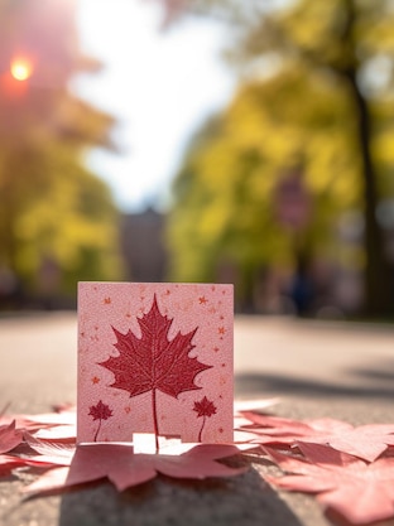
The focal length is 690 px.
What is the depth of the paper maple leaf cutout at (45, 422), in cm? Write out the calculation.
Edges: (21, 418), (75, 406)
Real size ~ 3.3 cm
Size in pixels = sqrt((75 - 21)**2 + (418 - 406)**2) = 55 px
Distance from the camera = focal length * real size / size in pixels = 690 * 3.3 / 55 = 41.4 cm
